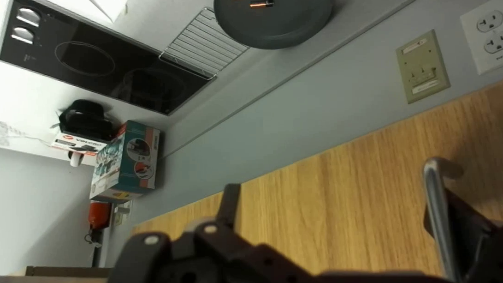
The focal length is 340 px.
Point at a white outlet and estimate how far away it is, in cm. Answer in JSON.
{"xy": [491, 25], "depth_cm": 51.7}
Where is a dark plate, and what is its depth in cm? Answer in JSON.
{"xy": [274, 27], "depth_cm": 78.4}
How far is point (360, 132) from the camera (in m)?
0.656
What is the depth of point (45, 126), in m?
1.264
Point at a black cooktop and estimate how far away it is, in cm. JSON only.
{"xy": [55, 43], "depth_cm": 85.2}
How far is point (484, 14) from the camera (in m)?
0.529
